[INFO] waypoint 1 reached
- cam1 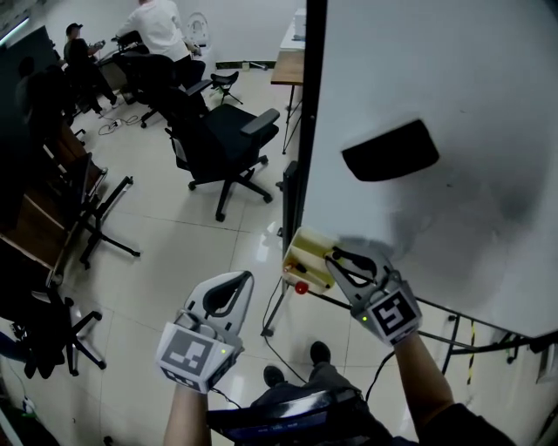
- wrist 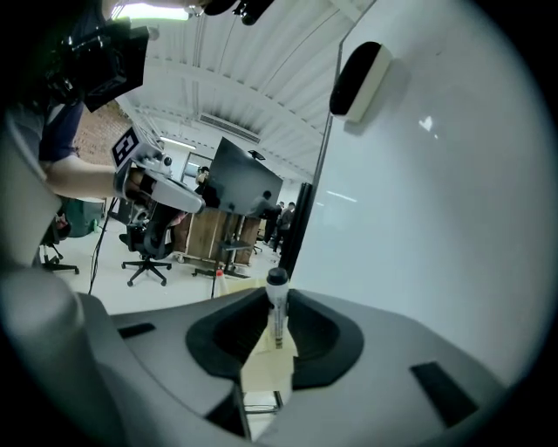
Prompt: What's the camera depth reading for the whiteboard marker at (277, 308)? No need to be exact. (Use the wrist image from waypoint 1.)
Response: About 3 inches.

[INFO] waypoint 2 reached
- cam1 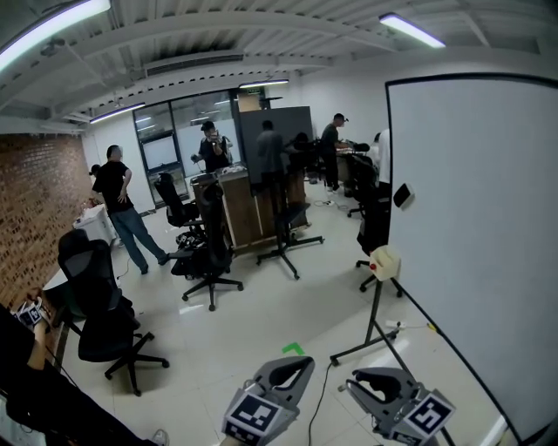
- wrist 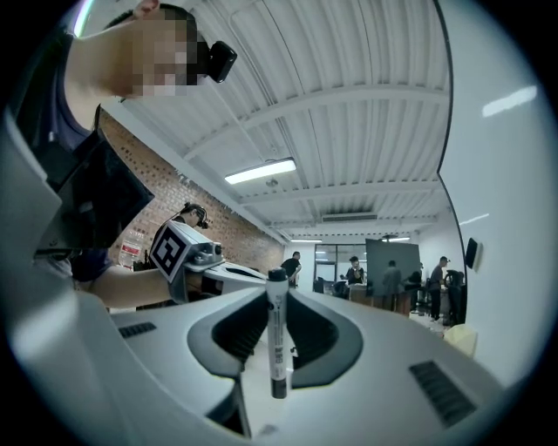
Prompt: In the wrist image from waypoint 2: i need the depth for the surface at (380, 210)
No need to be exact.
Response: About 120 inches.

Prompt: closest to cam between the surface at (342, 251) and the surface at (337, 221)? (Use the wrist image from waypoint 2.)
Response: The surface at (337, 221).

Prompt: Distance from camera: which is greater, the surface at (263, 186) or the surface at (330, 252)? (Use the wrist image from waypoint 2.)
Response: The surface at (330, 252).

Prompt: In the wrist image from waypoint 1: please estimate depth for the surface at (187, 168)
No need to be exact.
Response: About 146 inches.

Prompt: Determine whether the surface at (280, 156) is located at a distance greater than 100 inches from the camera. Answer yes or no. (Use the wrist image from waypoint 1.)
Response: Yes.

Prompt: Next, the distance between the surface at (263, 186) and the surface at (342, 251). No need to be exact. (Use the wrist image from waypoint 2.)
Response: About 136 inches.

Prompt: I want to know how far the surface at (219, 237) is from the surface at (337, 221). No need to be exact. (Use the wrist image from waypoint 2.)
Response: About 112 inches.

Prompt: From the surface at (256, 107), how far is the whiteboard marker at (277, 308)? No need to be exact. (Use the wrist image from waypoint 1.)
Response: About 115 inches.

